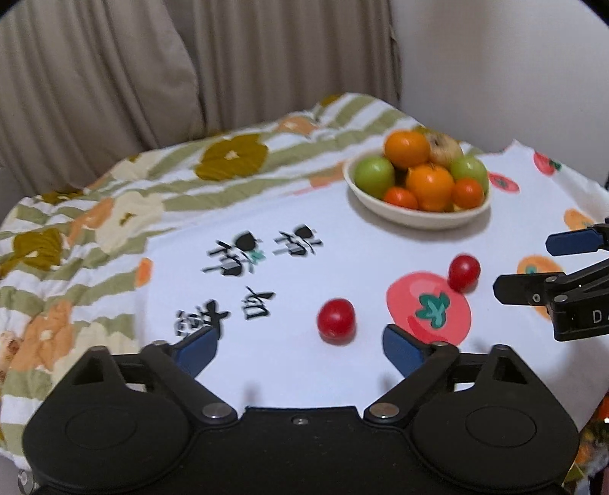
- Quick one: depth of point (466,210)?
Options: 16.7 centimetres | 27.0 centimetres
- 27.0 centimetres
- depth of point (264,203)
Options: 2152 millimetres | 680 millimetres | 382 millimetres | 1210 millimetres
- 382 millimetres
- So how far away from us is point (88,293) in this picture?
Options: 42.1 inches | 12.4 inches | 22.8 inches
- 22.8 inches
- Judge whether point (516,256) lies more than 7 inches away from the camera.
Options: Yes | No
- Yes
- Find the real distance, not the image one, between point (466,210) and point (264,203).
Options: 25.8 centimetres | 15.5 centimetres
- 25.8 centimetres
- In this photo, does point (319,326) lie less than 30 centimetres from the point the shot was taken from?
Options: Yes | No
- Yes
